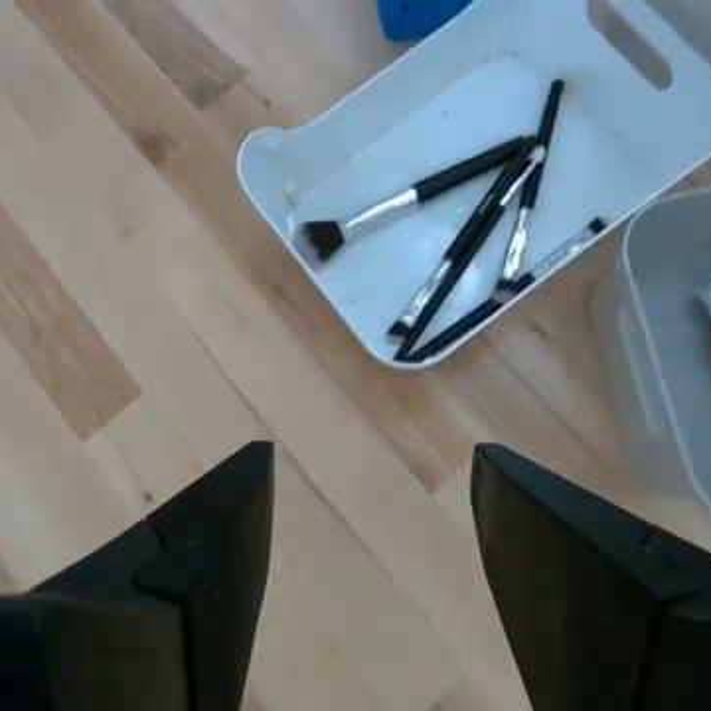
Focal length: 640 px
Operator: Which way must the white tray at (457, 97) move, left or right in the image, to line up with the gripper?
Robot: left
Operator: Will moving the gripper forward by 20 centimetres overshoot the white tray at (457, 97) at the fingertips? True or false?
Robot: false
